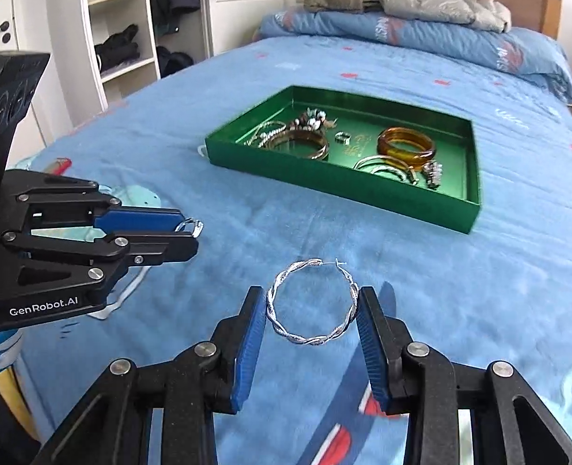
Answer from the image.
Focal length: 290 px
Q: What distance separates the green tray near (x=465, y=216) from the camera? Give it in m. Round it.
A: around 0.22 m
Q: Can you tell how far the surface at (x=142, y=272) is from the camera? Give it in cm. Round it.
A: around 24 cm
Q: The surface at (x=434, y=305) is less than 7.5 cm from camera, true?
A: nope
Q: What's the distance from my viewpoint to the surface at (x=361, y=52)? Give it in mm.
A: around 833 mm
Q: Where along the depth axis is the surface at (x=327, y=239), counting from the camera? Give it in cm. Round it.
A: around 24 cm
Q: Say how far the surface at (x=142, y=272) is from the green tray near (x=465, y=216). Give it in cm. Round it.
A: around 29 cm
